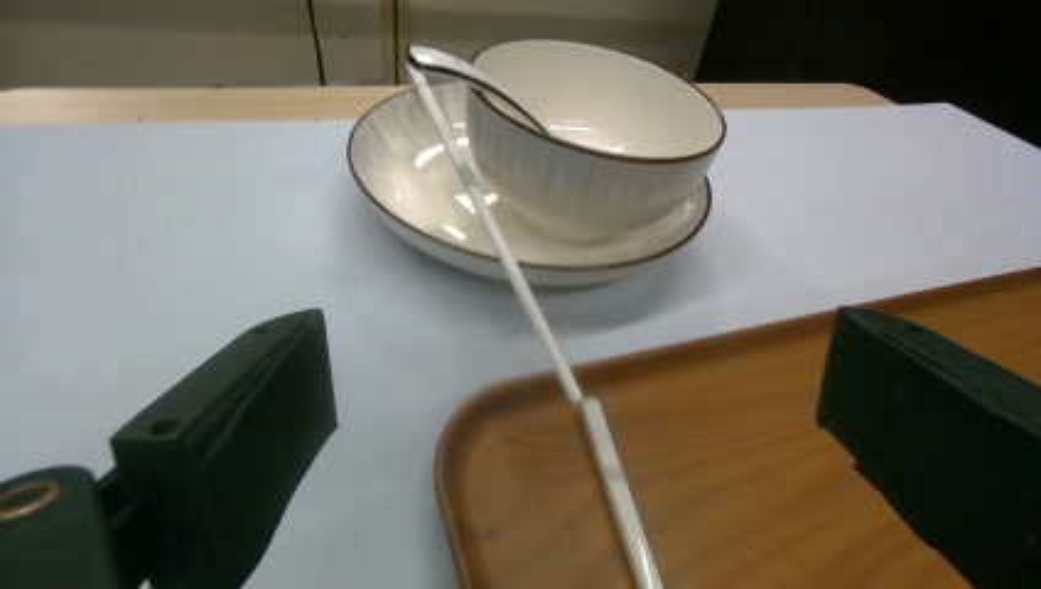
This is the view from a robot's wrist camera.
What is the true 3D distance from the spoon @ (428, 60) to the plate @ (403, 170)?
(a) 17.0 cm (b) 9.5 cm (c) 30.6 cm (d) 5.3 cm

b

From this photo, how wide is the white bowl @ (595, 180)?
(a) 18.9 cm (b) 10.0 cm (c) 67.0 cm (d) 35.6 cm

b

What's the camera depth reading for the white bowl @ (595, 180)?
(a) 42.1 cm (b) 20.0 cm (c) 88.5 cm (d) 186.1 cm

b

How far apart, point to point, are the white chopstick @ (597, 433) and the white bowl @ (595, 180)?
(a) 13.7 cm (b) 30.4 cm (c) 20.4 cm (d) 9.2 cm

d

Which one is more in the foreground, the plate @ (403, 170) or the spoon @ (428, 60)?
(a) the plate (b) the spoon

b

